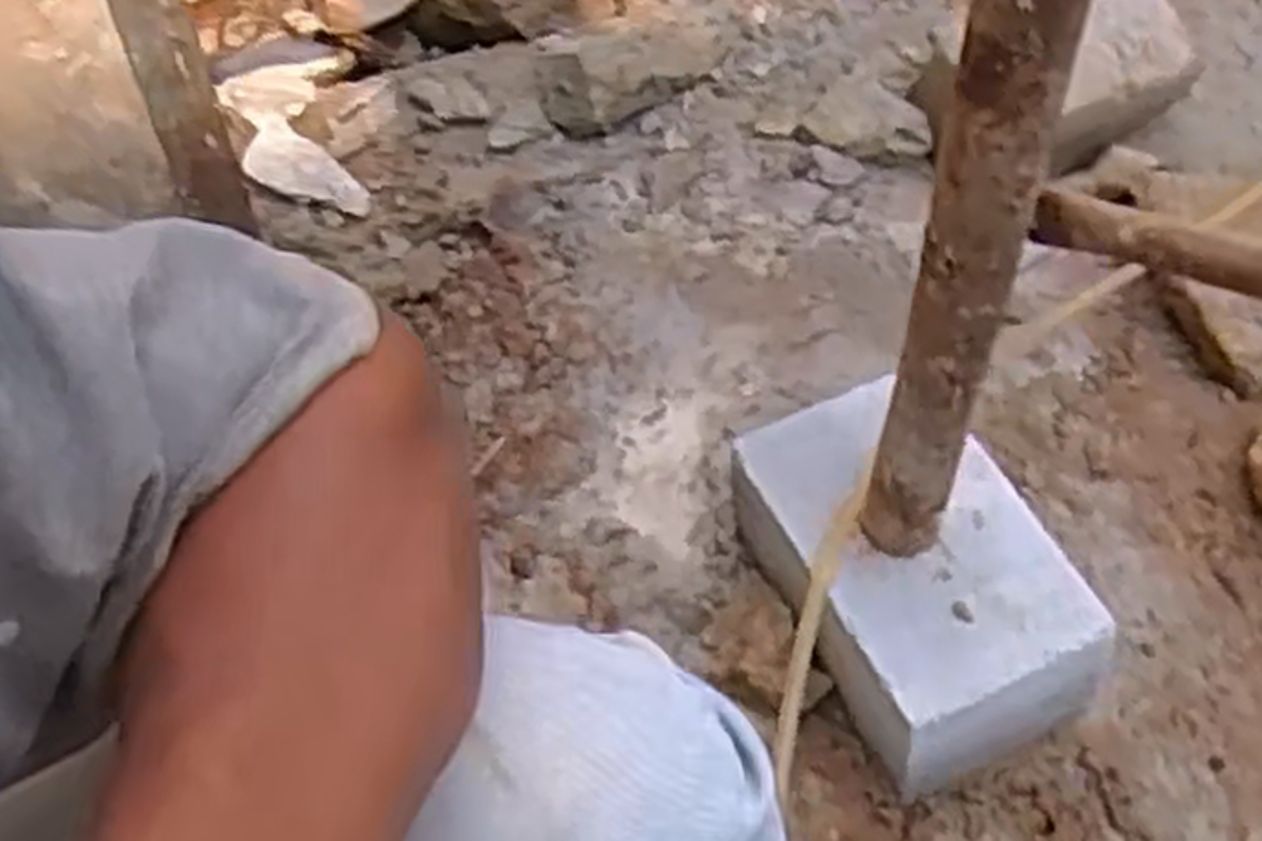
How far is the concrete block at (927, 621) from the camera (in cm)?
80.3
